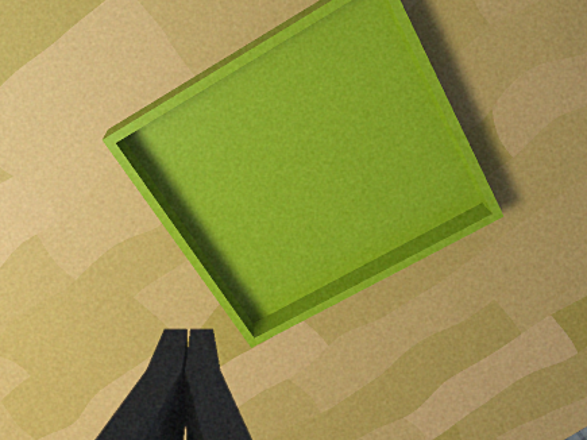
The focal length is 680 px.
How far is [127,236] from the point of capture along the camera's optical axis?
0.41m

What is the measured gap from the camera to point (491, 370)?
1.585 feet

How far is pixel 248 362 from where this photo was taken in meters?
0.46

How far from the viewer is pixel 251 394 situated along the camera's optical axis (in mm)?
473

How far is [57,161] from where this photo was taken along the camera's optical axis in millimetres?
391

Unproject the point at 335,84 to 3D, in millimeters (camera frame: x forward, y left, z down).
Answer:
(386, -23, -77)

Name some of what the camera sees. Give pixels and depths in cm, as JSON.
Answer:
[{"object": "tray", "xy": [308, 161], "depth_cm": 40.3}]

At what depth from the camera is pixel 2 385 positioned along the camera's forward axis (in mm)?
450

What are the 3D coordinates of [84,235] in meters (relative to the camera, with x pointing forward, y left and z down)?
(0.412, 0.129, 0.010)

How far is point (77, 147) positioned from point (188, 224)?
0.262 ft

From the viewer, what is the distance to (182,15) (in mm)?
365

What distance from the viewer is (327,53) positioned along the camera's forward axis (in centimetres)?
37.8
